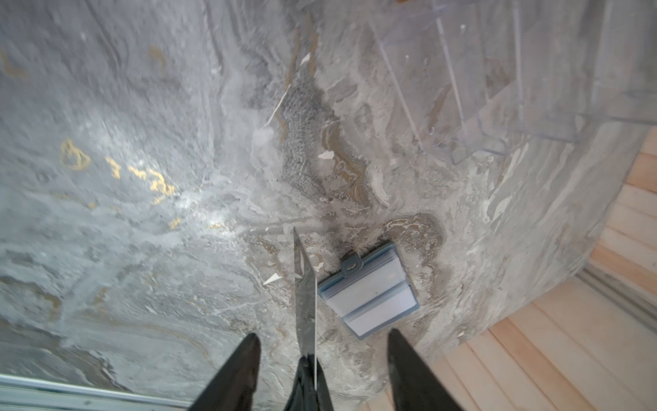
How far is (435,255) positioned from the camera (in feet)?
1.01

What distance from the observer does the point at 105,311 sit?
198 millimetres

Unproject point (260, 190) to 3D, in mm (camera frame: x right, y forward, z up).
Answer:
(-48, 181, 16)

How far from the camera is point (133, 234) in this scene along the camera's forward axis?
169 mm

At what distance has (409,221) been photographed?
0.25 metres

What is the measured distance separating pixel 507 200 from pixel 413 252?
0.14m

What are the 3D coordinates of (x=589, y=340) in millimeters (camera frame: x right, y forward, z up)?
(606, 519, -270)

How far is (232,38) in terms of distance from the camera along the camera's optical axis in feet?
0.41

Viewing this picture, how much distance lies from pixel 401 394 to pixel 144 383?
0.33 meters

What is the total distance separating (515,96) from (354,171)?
0.522 ft

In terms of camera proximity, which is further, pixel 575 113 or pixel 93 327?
pixel 575 113

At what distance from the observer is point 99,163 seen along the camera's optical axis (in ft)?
0.46

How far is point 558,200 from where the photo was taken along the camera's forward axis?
330mm

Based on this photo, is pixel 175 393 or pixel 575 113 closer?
pixel 575 113

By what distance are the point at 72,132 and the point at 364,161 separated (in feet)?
0.61

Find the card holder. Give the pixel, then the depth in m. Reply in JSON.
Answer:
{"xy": [370, 290], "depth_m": 0.277}

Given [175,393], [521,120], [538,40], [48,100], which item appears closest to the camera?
[48,100]

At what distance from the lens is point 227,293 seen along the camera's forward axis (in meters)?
0.23
